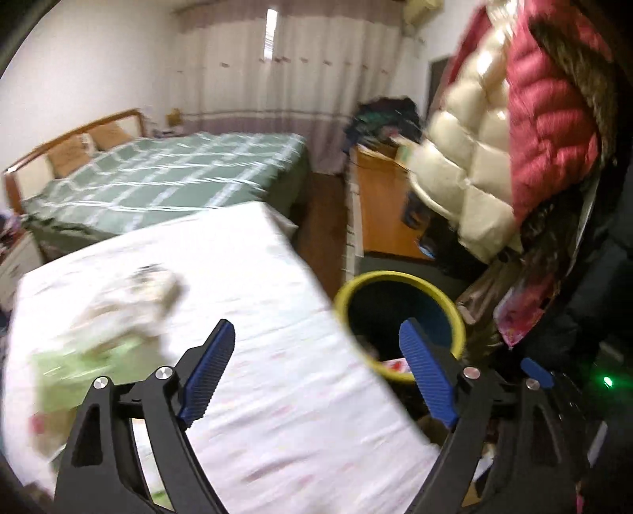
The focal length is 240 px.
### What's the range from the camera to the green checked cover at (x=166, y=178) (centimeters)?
I'd say 115.1 cm.

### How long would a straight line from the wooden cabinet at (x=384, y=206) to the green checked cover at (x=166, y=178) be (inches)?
Somewhere around 46.4 in.

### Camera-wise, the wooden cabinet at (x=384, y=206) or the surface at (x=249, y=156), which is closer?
Looks like the wooden cabinet at (x=384, y=206).

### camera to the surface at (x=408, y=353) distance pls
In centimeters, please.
Its depth is about 10.1 cm.

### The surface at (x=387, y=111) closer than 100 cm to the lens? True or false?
False.

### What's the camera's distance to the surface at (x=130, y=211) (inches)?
Its depth is about 33.7 in.

